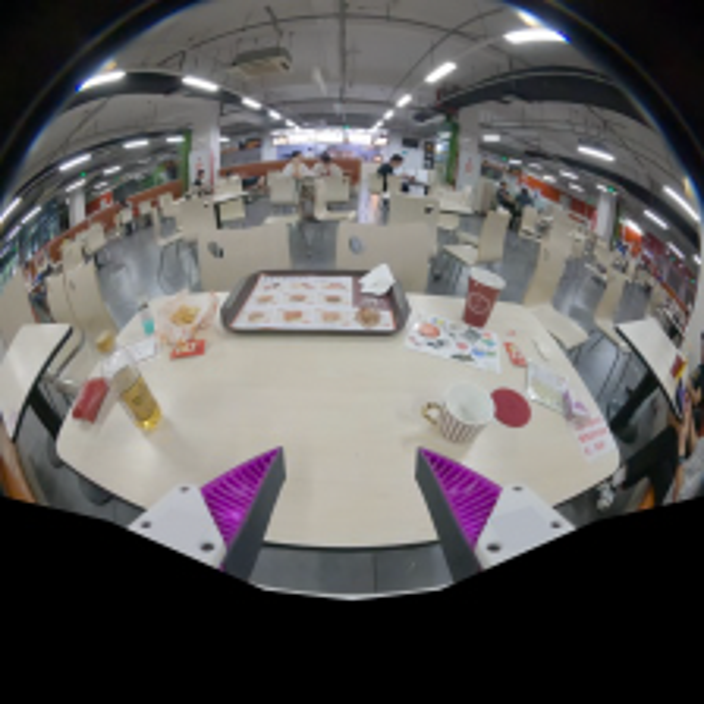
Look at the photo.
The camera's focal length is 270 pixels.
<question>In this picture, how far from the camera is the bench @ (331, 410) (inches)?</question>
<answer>16.8 inches.</answer>
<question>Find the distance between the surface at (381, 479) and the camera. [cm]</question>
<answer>33.8 centimeters.</answer>
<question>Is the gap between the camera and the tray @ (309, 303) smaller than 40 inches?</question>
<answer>Yes.</answer>
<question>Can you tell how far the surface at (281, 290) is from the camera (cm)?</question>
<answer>71.3 centimeters.</answer>
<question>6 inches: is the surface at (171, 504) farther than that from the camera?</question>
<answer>No.</answer>
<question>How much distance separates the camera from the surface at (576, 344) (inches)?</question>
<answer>45.6 inches.</answer>
